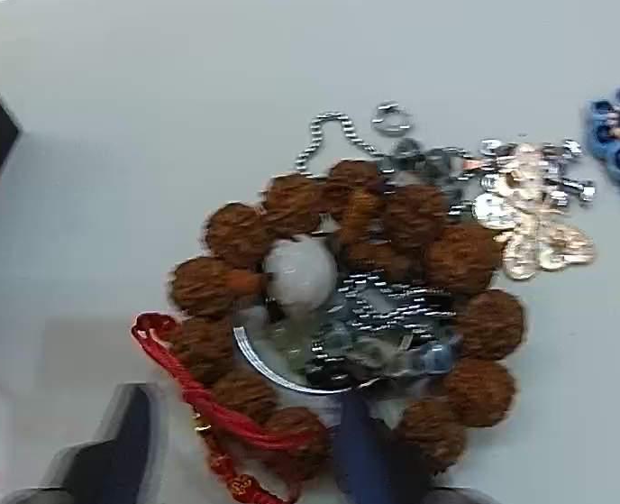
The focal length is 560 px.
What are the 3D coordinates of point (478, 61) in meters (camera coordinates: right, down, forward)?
(0.064, -0.070, 0.193)

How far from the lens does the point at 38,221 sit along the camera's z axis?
0.576ft

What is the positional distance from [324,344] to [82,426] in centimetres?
7.3

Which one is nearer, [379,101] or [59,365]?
[59,365]

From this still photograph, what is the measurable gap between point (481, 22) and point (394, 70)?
0.047 m

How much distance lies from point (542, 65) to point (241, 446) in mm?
169

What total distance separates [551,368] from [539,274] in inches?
1.11

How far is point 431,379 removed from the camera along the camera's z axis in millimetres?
138

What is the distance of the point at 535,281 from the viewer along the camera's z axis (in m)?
0.154

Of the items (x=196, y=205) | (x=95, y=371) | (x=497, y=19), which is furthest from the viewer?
(x=497, y=19)

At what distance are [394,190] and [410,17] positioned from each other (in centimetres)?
10.3

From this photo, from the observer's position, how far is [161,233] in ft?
0.558

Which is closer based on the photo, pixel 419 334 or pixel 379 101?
pixel 419 334

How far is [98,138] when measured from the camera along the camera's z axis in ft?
0.623

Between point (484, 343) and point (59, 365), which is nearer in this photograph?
point (484, 343)

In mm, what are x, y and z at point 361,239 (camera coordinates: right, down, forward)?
(13, -3, 140)

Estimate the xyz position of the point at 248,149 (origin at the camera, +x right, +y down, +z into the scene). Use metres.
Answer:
(-0.020, -0.034, 0.182)

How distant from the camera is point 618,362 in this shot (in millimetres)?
141

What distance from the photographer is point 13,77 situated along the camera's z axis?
0.211 meters

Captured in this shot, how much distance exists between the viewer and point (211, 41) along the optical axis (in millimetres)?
208

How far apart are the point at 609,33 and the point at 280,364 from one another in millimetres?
187

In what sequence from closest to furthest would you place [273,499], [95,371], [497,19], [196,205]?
[273,499]
[95,371]
[196,205]
[497,19]

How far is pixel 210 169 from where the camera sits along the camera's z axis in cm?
18.0
